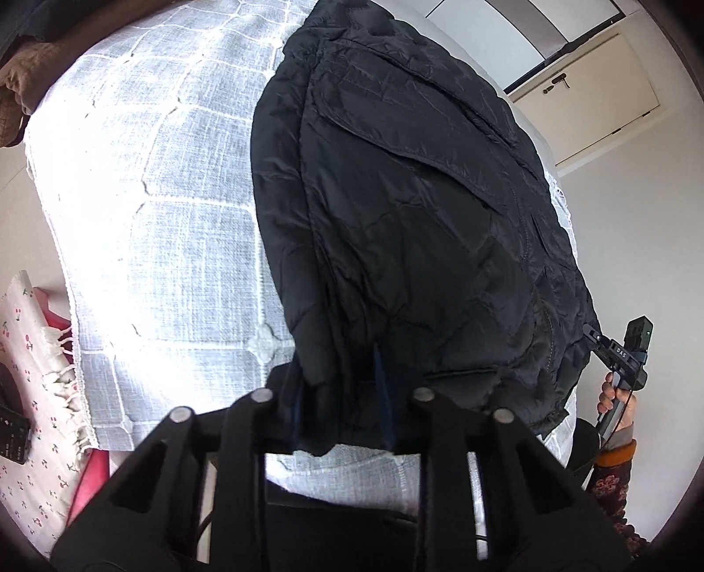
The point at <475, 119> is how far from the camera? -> 11.2 inches
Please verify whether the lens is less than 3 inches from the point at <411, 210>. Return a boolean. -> false
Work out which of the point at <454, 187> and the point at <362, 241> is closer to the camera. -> the point at <362, 241>
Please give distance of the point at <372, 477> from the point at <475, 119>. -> 15.7 inches
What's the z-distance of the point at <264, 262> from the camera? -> 5.3 inches
